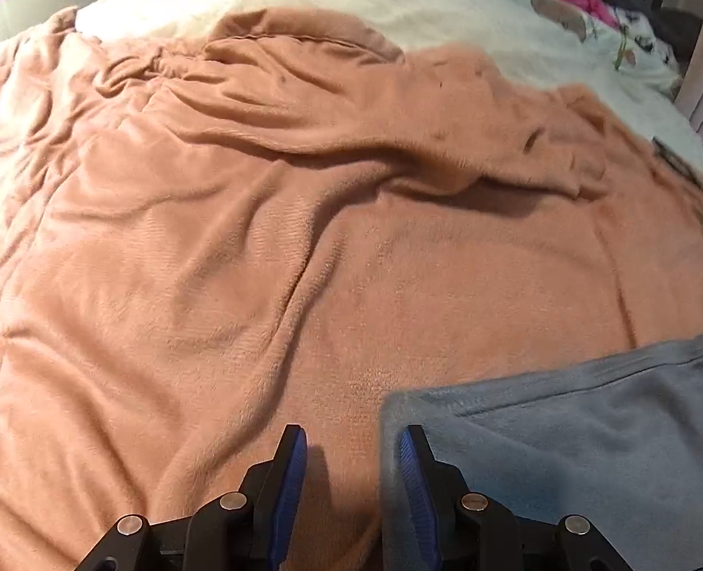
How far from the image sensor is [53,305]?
14.0cm

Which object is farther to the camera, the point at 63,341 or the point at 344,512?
the point at 63,341

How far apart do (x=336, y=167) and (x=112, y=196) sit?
5.44 inches

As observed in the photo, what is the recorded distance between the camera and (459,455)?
4.45 inches

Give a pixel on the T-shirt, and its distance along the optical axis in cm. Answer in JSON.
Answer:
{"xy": [576, 450], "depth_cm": 11.5}

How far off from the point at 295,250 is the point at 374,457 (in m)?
0.09

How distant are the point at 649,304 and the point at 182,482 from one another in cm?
24.8

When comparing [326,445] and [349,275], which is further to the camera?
[349,275]

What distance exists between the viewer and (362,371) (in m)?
0.13

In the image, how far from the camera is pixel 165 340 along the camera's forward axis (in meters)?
0.13

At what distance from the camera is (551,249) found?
0.529ft

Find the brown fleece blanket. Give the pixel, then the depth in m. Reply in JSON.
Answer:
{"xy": [176, 266], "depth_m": 0.148}

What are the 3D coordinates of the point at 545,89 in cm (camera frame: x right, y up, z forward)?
(24.6, 26.7, 35.3)

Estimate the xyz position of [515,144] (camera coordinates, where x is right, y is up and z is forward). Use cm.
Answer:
(9.3, 8.5, 17.5)

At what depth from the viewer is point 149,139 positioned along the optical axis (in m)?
0.21

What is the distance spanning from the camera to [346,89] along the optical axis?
0.23 meters

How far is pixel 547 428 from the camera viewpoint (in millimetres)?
121

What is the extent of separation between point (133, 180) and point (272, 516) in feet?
0.68

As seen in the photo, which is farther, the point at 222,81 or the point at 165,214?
the point at 222,81
